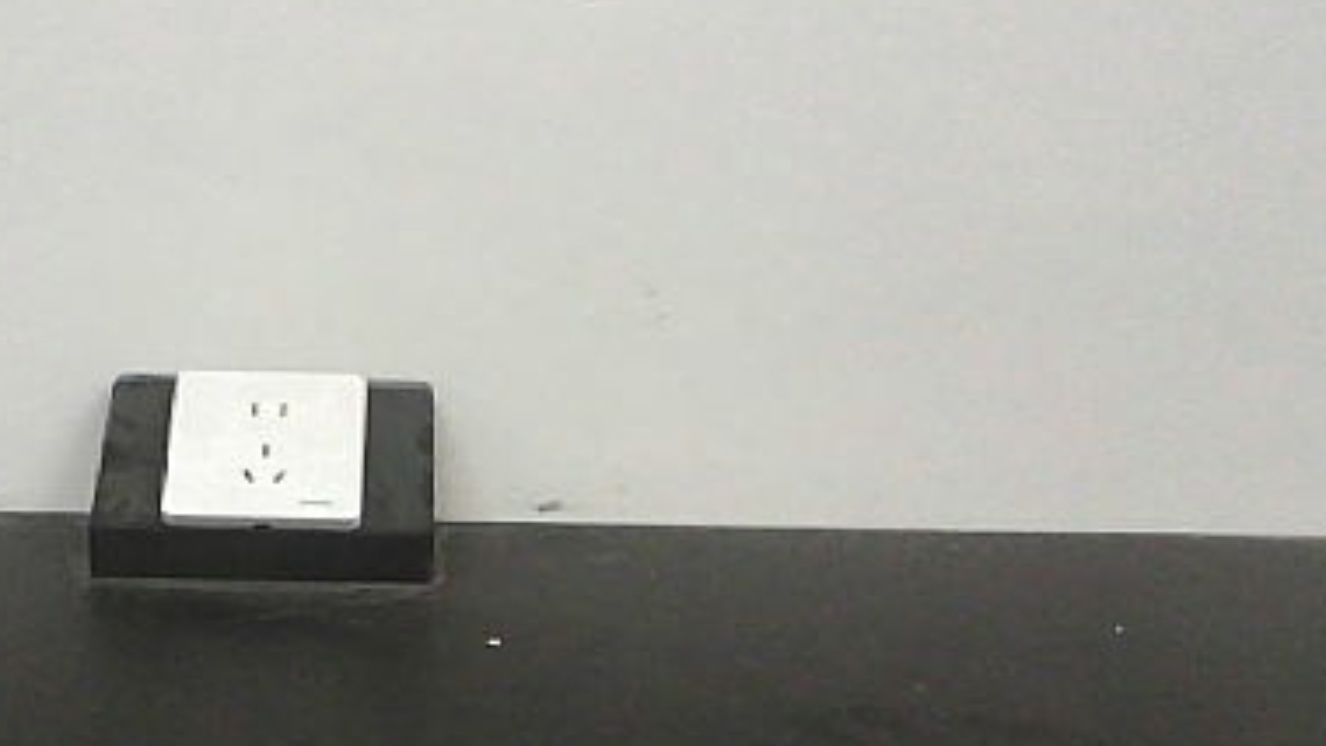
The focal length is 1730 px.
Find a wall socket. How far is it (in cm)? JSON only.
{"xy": [264, 443], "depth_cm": 76.0}
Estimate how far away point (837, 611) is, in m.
0.727
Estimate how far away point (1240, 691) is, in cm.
65.6
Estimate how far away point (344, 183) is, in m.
0.774
